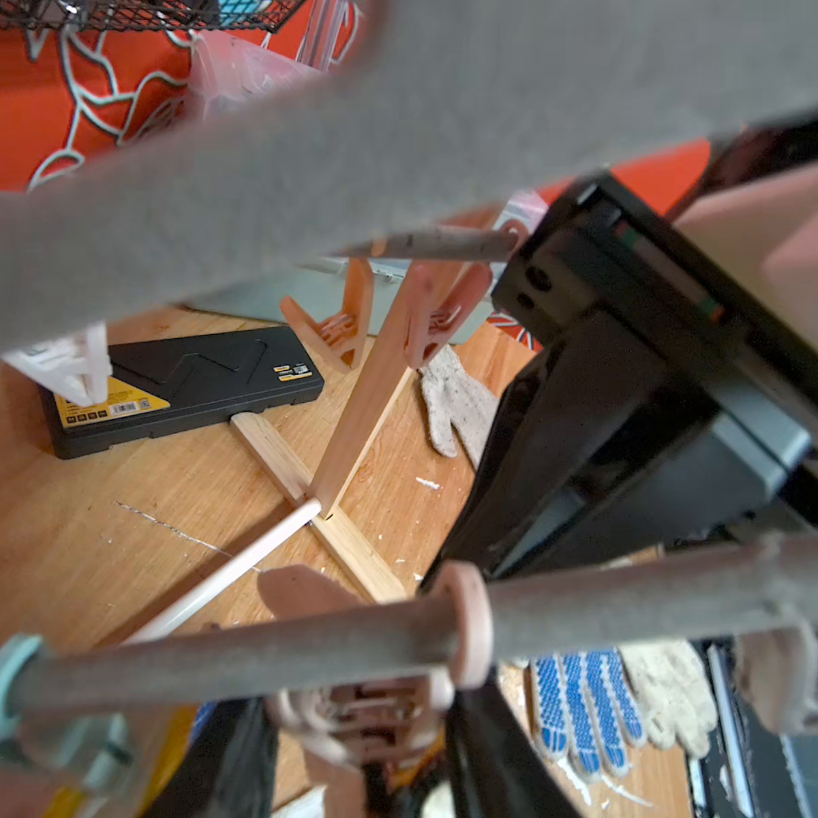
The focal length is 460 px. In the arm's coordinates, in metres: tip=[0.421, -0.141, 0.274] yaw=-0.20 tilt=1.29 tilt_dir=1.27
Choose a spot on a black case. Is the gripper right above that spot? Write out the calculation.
Black case: at (182, 383)
Where the gripper would land: (356, 655)
Gap right in the image ≈ -0.089 m
Gap up in the image ≈ 0.275 m
Image right, in the arm's axes = (cos(yaw), sin(yaw)) = (cos(-0.20), sin(-0.20)) = (0.980, -0.199)
Image up, in the arm's axes = (-sin(yaw), cos(yaw)) = (0.199, 0.980)
Move = gap right × image right + gap up × image up = -0.089 × (0.980, -0.199) + 0.275 × (0.199, 0.980) = (-0.032, 0.287) m
Goal = tip + move = (0.421, -0.141) + (-0.032, 0.287) = (0.389, 0.146) m
Distance to move = √((-0.032)² + 0.287²) = 0.289 m
Lined up (within 0.02 m)? 0.289 ≥ 0.02, so no
